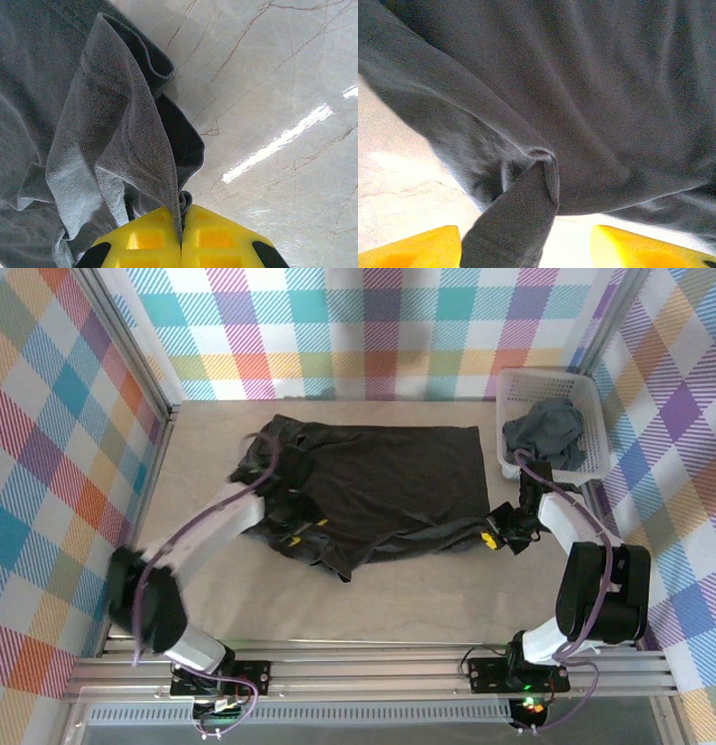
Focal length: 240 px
right of the claw: the shirt at column 575, row 91? Answer: yes
Along the approach vector, what's the offset from the TCP to the shirt at column 575, row 91 (metres)? Reply in plain English. Answer: The shirt at column 575, row 91 is 0.128m ahead.
